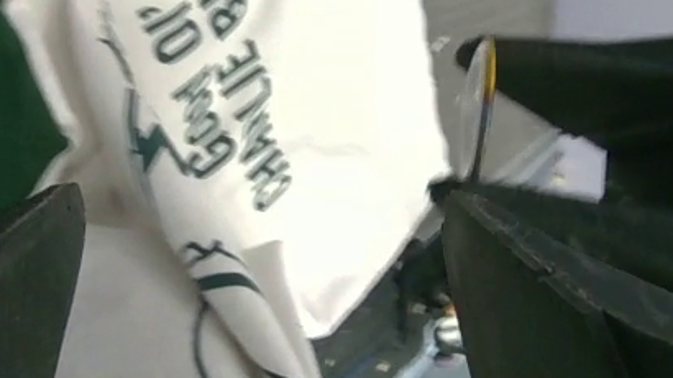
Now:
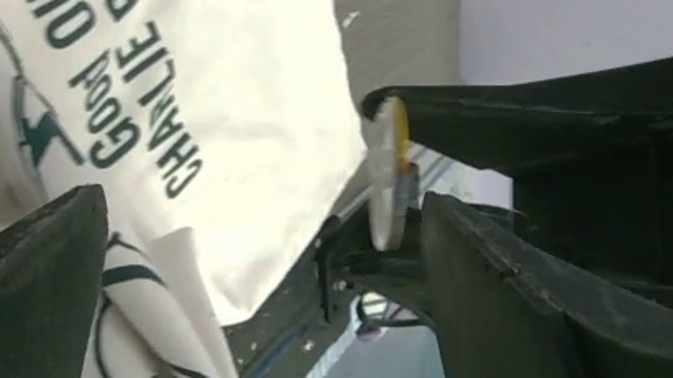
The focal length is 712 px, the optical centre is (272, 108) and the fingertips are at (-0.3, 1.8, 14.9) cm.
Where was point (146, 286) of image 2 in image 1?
[242, 293]
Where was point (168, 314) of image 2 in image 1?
[261, 321]
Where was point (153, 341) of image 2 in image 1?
[247, 346]
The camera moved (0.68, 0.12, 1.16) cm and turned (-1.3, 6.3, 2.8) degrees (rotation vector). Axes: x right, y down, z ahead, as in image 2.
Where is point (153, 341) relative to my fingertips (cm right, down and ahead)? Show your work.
Match in image 1: (247, 346)
Lens distortion: small
With the camera's turn undone = (247, 346) rotated by (1.3, -6.3, -2.8) degrees = (180, 333)
Parallax in x = 180 - 153 = 27 px
Pixels from centre = 180 - 272 = -92 px
Depth = (focal length * move right - pixels from centre * move ahead) / parallax = (712 * 0.68 - (-92) * 1.16) / 27 = (484.16 - (-106.72)) / 27 = 590.88 / 27 = 21.9 cm
Right of the camera = (x - centre x) * depth / focal length = (153 - 272) * 21.9 / 712 = -3.7 cm
Down from the camera = (y - centre y) * depth / focal length = (341 - 108) * 21.9 / 712 = 7.2 cm
Offset = (right, down, depth) - fingertips = (-3.7, 7.2, 21.9) - (-0.3, 1.8, 14.9) = (-3.4, 5.4, 7.0) cm
Between the fingers? no
